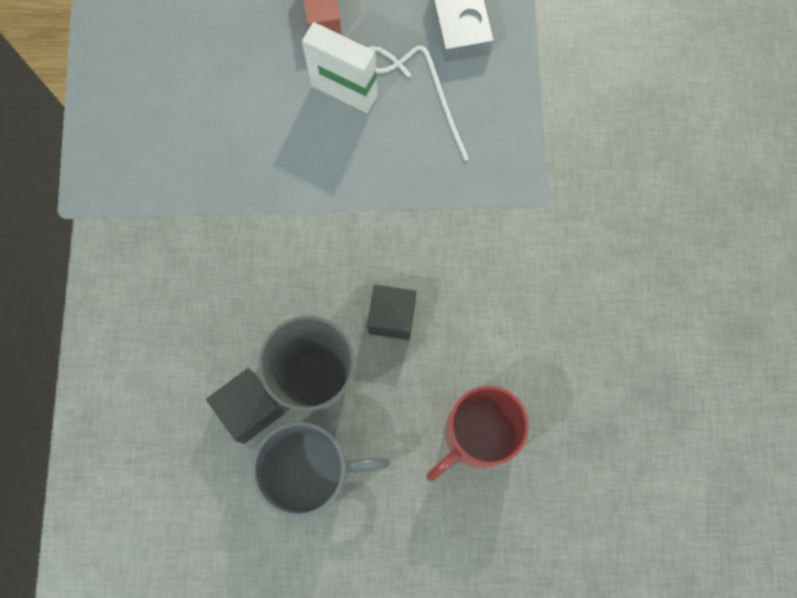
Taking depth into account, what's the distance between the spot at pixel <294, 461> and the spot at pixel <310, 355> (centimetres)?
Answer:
10
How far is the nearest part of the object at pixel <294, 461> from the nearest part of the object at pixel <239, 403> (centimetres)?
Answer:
2
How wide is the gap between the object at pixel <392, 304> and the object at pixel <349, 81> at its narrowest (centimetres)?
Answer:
20
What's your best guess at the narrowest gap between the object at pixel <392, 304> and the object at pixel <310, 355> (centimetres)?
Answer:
3
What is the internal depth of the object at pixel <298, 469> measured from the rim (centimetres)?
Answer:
7
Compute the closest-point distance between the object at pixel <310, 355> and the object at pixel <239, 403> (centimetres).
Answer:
1
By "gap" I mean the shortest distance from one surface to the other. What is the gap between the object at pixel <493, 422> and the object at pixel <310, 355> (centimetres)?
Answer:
9
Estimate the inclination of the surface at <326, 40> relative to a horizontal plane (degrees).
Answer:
0
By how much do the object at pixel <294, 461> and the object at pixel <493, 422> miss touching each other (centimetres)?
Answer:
3
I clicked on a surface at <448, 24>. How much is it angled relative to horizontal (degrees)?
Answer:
1
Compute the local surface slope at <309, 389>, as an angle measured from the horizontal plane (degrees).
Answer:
0
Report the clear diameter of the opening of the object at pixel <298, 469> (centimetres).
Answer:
8
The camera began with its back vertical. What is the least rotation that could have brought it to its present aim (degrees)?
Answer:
77
